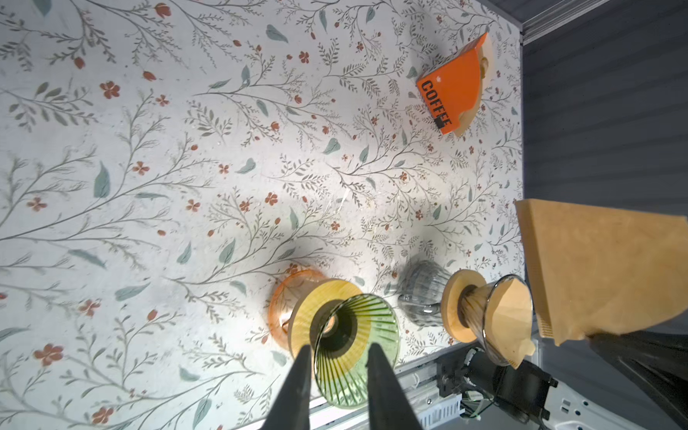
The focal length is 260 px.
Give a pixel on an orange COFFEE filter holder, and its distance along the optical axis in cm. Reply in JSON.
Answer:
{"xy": [448, 87], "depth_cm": 45.4}

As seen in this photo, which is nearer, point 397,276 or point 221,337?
point 221,337

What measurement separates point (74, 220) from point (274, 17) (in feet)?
1.074

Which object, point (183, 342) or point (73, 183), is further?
point (183, 342)

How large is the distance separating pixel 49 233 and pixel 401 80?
0.512 meters

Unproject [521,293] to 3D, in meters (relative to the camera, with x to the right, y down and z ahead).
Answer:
(0.233, 0.096, 0.347)

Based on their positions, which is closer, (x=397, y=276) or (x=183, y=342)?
(x=183, y=342)

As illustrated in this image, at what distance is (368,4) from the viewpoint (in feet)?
1.428

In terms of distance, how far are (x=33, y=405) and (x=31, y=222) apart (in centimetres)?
15.9

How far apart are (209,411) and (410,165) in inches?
17.84

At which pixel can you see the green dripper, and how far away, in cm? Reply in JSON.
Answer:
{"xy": [354, 328], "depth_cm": 29.8}

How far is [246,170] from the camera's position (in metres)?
0.334

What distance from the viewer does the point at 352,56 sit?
418 mm

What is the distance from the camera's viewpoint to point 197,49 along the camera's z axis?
306 millimetres

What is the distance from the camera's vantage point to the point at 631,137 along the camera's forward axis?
0.568 m

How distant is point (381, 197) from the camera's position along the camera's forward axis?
1.465 feet

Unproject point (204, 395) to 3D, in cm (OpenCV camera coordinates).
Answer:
(-16.8, 20.2, 30.8)

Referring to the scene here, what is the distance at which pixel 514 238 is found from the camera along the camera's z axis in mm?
655

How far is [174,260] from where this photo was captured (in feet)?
0.963
